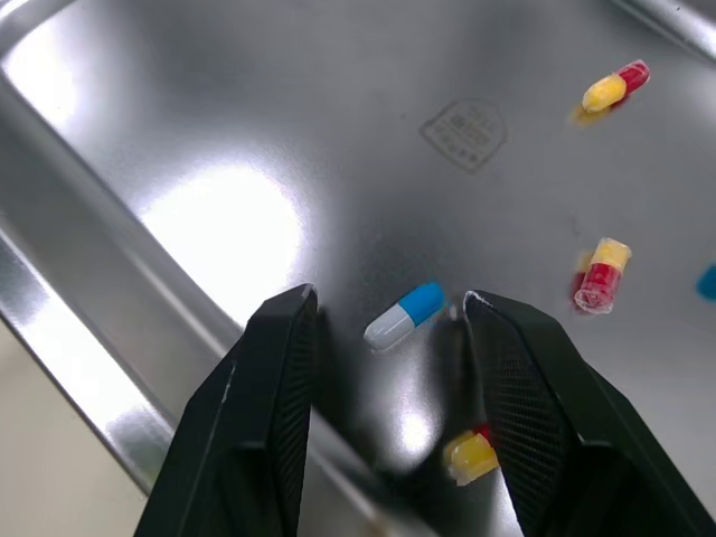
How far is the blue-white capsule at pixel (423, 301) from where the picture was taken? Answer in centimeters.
About 10.7 centimeters
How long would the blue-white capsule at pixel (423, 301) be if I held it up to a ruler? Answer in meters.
About 0.022 meters
